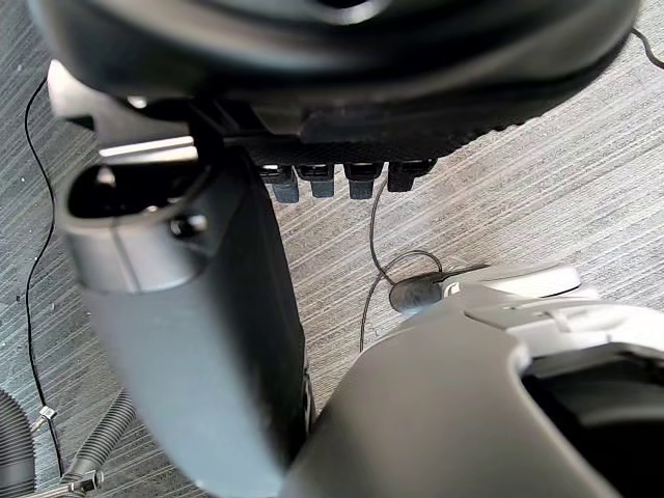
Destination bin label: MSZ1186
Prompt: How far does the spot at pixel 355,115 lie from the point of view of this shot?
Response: 5.1 centimetres

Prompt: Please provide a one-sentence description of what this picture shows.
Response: The picture is a close view past dark and grey moulded machine parts towards a grey, streaked surface on which thin dark cables and ribbed hoses are lying.

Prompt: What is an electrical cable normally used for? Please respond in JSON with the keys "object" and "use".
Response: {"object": "electrical cable", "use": "carrying electrical power or signals between devices"}

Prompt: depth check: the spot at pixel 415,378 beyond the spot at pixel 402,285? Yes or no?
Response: no

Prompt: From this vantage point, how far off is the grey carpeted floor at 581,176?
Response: 53.3 centimetres

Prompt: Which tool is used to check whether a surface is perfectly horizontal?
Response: A spirit level

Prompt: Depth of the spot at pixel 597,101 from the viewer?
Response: 52.7 centimetres

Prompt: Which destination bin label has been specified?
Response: MSZ1186

